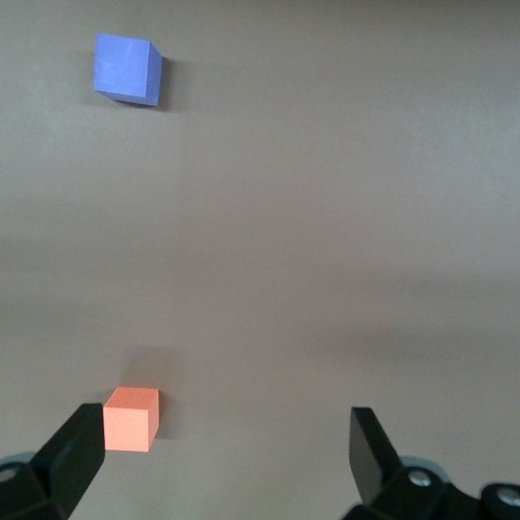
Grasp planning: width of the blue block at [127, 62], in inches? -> about 2.9 inches
